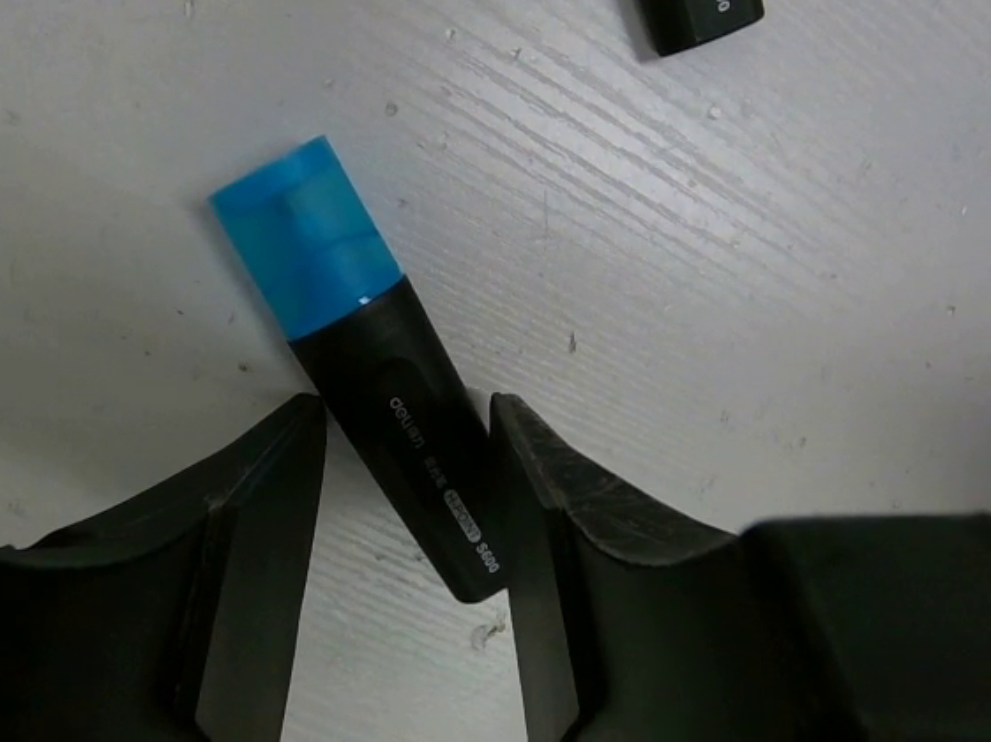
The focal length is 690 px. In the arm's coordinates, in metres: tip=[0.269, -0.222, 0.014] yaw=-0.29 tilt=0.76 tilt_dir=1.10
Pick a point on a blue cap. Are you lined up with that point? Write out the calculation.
Blue cap: at (302, 230)
Spot straight below the gripper: (403, 403)
Error right in the picture ≈ -0.019 m
Error up in the picture ≈ 0.037 m
Picture right, in the arm's axes = (cos(yaw), sin(yaw)) = (cos(-0.29), sin(-0.29)) = (0.958, -0.286)
Picture up, in the arm's axes = (-sin(yaw), cos(yaw)) = (0.286, 0.958)
Move = error right × picture right + error up × picture up = -0.019 × (0.958, -0.286) + 0.037 × (0.286, 0.958) = (-0.008, 0.041) m
Goal = tip + move = (0.269, -0.222) + (-0.008, 0.041) = (0.261, -0.181) m
Distance to move = √((-0.008)² + 0.041²) = 0.042 m
Lined up (within 0.02 m)? 0.042 ≥ 0.02, so no
